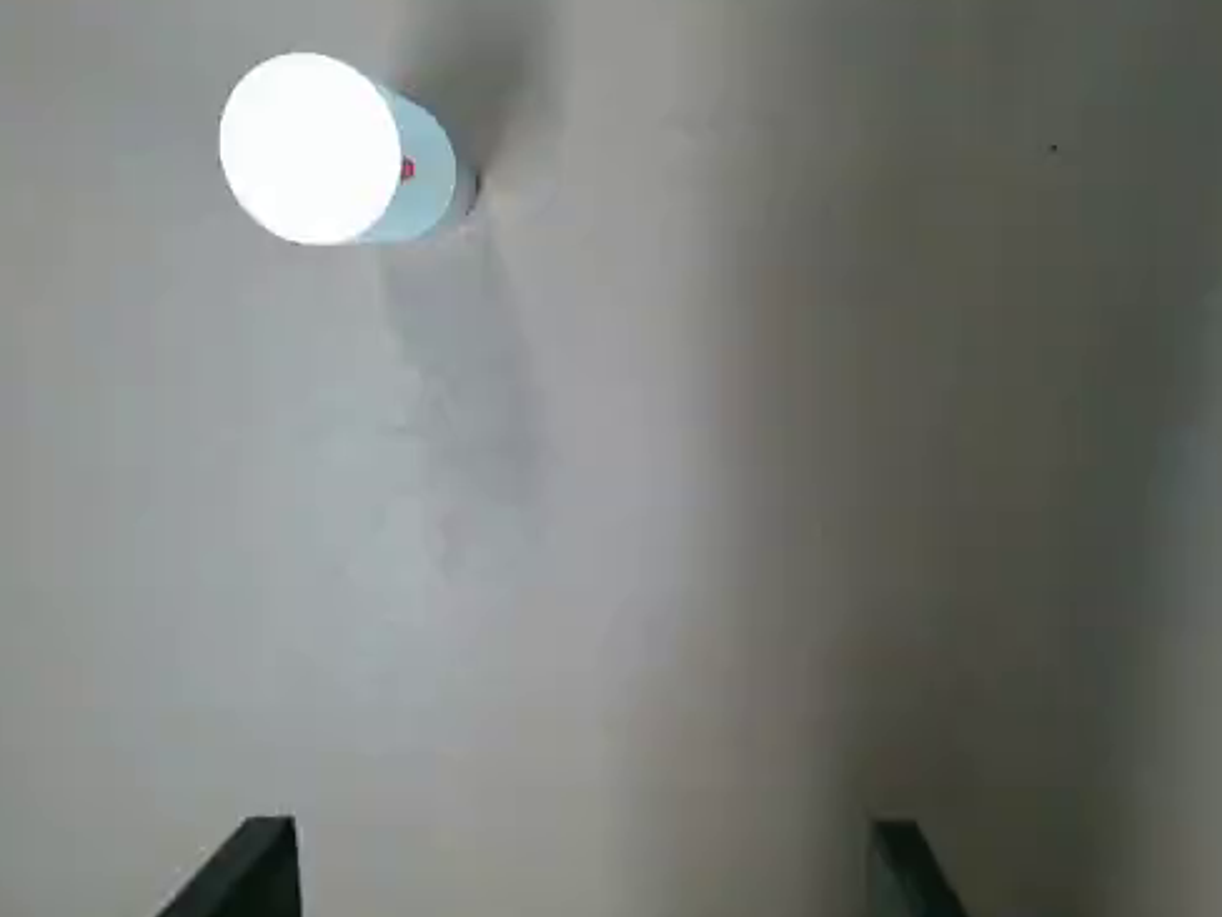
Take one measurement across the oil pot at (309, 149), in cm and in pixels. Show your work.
True size ~ 5.8 cm
Edge pixels: (298, 242), (383, 87)
Apparent size = sqrt((383 - 298)**2 + (242 - 87)**2) = 177 px
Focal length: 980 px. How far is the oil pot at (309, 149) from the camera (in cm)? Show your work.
Distance from the camera = focal length * true size / apparent size = 980 * 5.8 / 177 = 32.1 cm
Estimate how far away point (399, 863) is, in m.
0.597
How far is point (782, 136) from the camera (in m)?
0.483
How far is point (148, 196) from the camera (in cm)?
48.4
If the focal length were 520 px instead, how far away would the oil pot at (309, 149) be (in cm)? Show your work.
Distance from the camera = focal length * true size / apparent size = 520 * 5.8 / 177 = 17.0 cm
